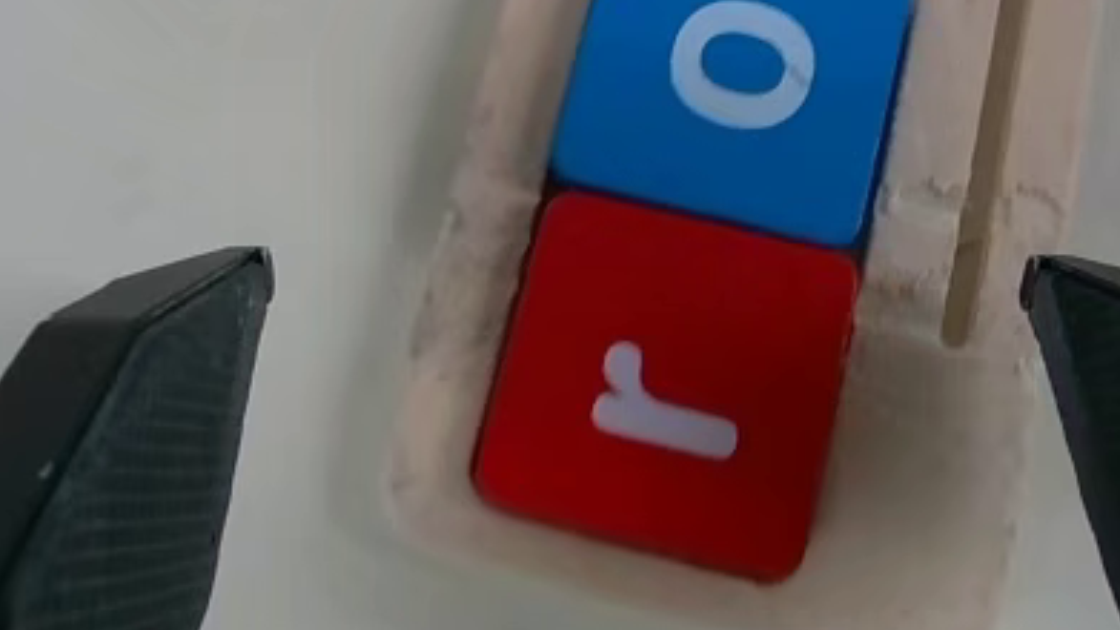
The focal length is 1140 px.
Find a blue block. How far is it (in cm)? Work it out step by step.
Pixel: (737, 61)
Endpoints: (585, 36), (889, 108)
Size in pixels = sqrt((889 - 585)^2 + (108 - 36)^2) = 312 px
True size: about 3.2 cm
Depth = focal length * true size / size in pixels = 1140 * 3.2 / 312 = 11.7 cm
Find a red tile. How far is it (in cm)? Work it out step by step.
Pixel: (663, 410)
Endpoints: (507, 343), (832, 425)
Size in pixels = sqrt((832 - 507)^2 + (425 - 343)^2) = 335 px
True size: about 3.2 cm
Depth = focal length * true size / size in pixels = 1140 * 3.2 / 335 = 10.9 cm
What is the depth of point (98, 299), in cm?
8.1
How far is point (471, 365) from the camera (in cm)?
11.9
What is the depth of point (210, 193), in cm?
14.0
